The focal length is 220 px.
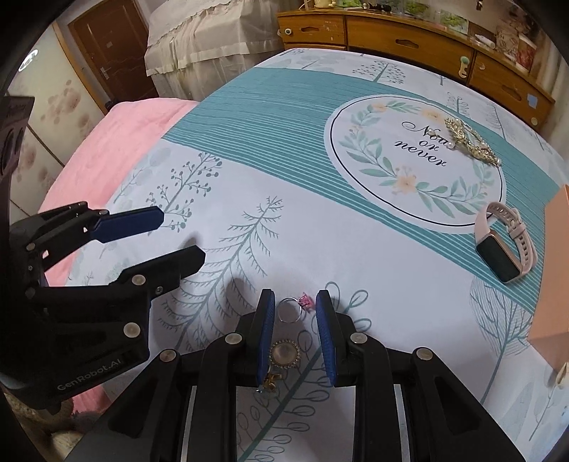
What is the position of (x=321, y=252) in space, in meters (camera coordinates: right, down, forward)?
(0.019, 0.006, 0.144)

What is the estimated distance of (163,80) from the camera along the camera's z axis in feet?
4.172

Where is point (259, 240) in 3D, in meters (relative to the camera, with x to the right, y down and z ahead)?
(-0.024, -0.003, 0.155)

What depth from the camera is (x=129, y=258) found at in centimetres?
17.3

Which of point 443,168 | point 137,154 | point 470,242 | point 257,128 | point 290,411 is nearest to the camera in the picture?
point 290,411

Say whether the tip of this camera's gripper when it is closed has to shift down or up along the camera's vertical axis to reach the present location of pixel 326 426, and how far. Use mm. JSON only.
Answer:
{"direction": "down", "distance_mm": 74}

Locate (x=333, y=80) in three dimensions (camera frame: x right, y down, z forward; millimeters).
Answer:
(59, -238, 247)

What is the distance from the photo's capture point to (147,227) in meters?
0.133

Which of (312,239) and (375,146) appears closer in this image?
(312,239)

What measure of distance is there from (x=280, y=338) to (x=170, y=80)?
2.068 m

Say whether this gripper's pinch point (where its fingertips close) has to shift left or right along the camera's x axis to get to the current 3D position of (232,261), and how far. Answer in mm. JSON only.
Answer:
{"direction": "left", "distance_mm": 44}

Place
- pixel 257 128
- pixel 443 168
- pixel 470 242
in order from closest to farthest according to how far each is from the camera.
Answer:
pixel 470 242, pixel 443 168, pixel 257 128

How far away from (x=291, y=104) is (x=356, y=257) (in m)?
0.205

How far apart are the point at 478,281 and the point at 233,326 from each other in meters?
0.175

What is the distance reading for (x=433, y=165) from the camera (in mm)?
159

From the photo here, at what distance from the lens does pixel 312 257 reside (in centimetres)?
14.3

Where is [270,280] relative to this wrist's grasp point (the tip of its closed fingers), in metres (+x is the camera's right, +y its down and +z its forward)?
(-0.016, -0.012, 0.012)

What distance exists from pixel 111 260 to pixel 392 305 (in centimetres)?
26.7

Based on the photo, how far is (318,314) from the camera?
10.6 cm

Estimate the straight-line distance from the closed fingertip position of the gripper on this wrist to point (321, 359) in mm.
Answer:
38

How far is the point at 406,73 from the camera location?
0.810ft

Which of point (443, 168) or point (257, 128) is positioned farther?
point (257, 128)

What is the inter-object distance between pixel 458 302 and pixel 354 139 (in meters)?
0.165

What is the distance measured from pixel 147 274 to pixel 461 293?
7.38 inches

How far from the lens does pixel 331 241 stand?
145mm

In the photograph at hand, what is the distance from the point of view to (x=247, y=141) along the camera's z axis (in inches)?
8.13

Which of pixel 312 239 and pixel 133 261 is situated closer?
pixel 312 239
